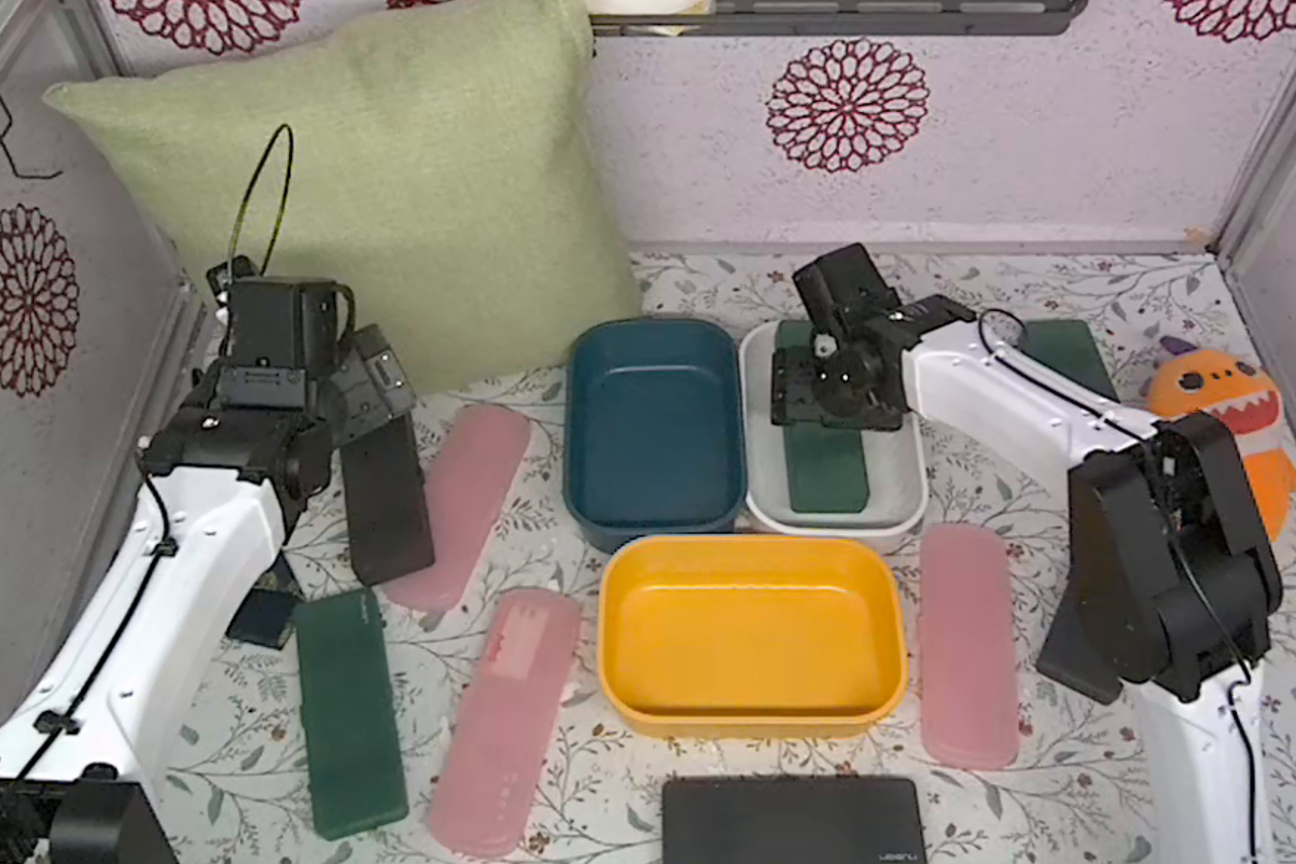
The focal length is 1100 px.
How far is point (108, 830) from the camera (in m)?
0.41
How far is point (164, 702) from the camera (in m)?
0.47
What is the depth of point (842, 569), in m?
0.91
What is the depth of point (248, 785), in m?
0.86
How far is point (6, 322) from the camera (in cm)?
94.7
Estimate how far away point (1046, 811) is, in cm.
85.7
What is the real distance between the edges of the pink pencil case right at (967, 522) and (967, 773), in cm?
22.4
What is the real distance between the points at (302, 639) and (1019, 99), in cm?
87.3
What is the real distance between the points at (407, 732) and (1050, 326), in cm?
75.7
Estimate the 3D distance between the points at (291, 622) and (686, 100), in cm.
63.6
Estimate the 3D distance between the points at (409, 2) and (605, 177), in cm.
28.6
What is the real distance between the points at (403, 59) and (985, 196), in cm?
67.9
